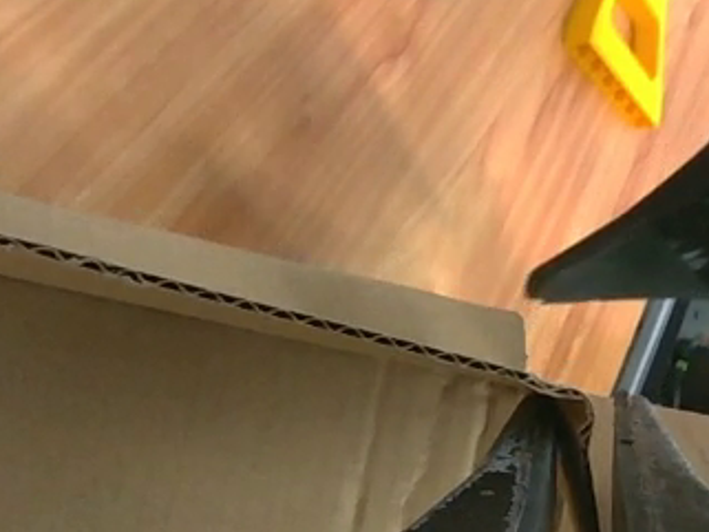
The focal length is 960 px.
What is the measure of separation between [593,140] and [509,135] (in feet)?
0.28

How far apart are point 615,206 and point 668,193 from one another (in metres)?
0.23

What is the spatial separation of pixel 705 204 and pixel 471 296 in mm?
136

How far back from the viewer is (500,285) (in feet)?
1.37

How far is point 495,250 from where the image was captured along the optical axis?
16.29 inches

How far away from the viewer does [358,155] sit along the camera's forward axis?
340 mm

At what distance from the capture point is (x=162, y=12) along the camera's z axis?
27.5 cm

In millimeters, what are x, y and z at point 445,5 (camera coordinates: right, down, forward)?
(36, -101, 377)

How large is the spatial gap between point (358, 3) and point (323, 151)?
5.4cm

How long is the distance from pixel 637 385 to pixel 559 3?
8.90 inches

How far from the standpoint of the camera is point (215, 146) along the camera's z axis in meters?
0.29

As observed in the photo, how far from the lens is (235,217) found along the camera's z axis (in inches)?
11.74

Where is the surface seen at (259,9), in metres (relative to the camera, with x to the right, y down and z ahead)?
(-0.026, -0.076, 0.303)

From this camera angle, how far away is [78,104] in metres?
0.26

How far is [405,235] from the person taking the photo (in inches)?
14.30

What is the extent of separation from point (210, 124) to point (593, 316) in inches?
10.57

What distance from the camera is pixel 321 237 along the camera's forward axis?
0.33m

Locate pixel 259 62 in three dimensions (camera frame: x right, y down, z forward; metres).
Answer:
(-0.026, -0.061, 0.303)
